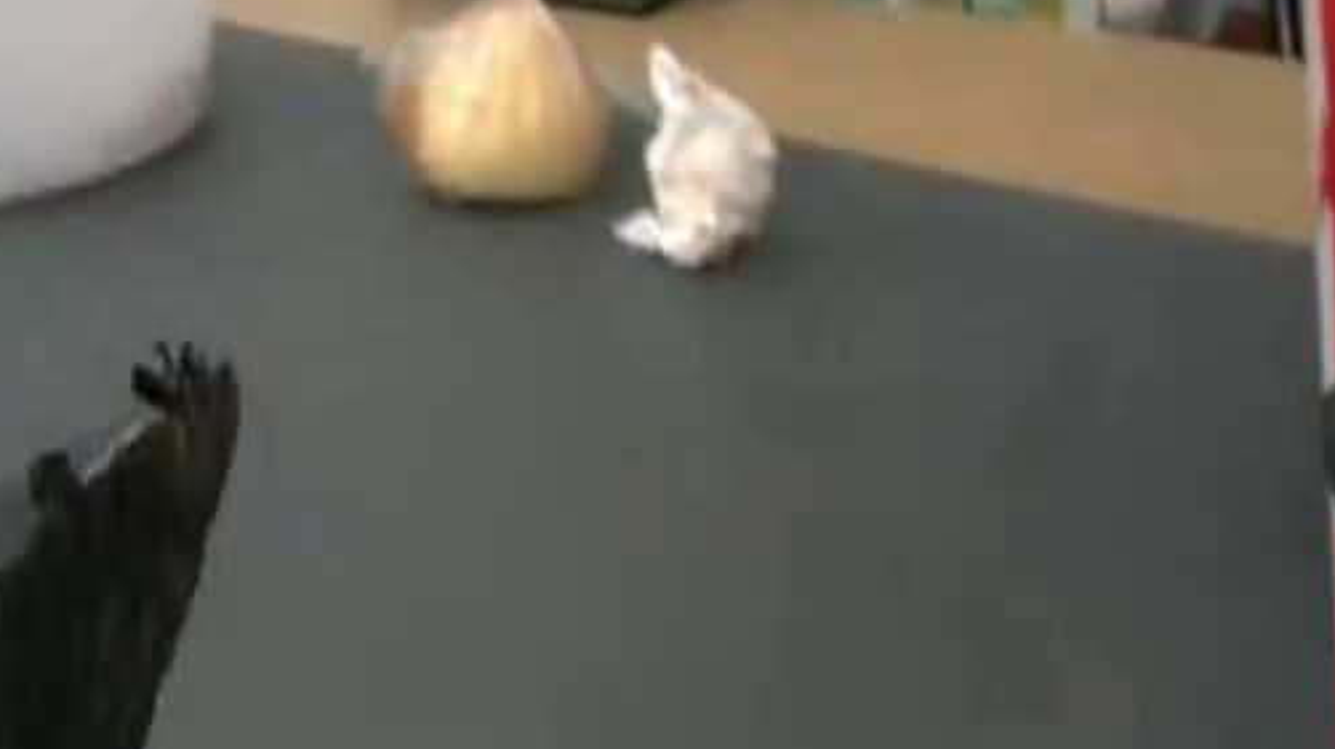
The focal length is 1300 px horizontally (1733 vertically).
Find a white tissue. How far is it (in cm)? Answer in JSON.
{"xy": [712, 155], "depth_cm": 49.1}
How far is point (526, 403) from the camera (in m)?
0.422
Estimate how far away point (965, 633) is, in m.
0.324
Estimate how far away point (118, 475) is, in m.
0.106
